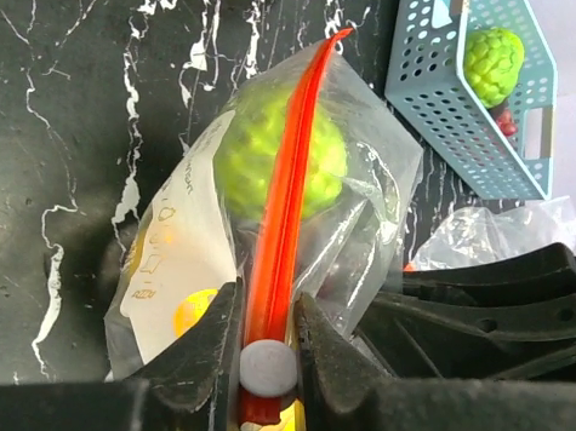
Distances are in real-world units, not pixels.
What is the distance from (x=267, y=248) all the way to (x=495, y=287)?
6.03 inches

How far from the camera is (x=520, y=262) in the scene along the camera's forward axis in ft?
0.808

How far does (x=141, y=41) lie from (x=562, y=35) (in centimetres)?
68.5

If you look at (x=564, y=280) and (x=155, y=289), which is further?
(x=564, y=280)

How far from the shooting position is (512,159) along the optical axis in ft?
1.720

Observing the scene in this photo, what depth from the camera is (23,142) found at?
227mm

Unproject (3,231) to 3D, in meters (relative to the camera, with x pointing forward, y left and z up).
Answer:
(0.216, 0.133, -0.008)

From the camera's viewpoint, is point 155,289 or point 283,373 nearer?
point 283,373

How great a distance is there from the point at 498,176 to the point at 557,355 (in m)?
0.407

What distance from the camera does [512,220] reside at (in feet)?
1.784

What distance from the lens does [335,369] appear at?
0.082 metres

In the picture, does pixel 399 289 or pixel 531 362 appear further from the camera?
pixel 399 289

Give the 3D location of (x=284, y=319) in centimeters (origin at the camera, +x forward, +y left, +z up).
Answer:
(12.7, 0.1, -2.8)

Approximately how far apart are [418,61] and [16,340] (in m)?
0.410

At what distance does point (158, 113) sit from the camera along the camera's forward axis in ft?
0.935

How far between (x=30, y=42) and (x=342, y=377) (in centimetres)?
23.5

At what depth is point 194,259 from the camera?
0.597 feet

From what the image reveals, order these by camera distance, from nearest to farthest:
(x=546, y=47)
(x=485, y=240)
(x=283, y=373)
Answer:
(x=283, y=373)
(x=485, y=240)
(x=546, y=47)

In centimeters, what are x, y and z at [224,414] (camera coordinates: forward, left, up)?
(6.9, 0.9, -3.0)

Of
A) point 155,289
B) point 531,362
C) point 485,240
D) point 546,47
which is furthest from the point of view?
point 546,47

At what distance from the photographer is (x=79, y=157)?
0.810ft

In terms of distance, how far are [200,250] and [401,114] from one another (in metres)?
0.377

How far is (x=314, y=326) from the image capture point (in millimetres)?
106
